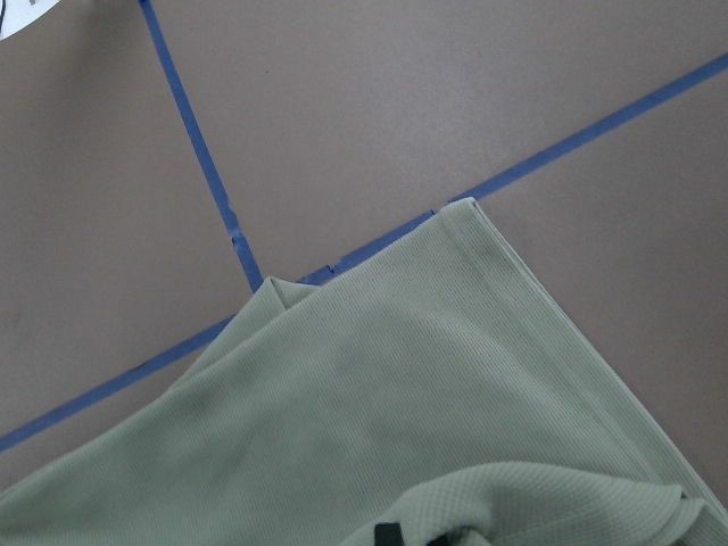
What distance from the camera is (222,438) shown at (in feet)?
1.029

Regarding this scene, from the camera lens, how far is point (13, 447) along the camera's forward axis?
348 millimetres

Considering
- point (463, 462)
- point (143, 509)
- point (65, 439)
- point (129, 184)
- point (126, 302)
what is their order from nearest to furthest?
point (463, 462)
point (143, 509)
point (65, 439)
point (126, 302)
point (129, 184)

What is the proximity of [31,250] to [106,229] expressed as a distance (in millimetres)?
66

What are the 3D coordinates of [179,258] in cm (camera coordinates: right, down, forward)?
(-13.3, -0.9, 37.6)

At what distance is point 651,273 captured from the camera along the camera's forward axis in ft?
0.981

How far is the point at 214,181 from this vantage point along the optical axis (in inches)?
15.56

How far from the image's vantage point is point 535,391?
28.8 cm

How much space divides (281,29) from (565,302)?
0.321m

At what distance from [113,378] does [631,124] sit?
37.7cm

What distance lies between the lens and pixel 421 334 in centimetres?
31.3

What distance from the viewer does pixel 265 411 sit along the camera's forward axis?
31.4 centimetres

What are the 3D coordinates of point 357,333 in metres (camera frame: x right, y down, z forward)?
(-0.005, 0.038, 0.322)

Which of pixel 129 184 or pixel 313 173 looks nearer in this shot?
pixel 313 173

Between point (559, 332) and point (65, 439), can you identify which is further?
point (65, 439)

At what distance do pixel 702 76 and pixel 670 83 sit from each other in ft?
0.064

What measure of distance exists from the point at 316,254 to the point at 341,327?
0.186 feet

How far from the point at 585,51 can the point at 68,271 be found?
40.6 centimetres

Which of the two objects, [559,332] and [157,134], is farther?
[157,134]

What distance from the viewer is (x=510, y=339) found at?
301 millimetres

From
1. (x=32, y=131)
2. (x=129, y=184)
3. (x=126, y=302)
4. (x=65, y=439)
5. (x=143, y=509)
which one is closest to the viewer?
(x=143, y=509)

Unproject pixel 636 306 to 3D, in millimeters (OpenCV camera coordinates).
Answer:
(152, 20, 294)

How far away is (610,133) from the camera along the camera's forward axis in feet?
1.106
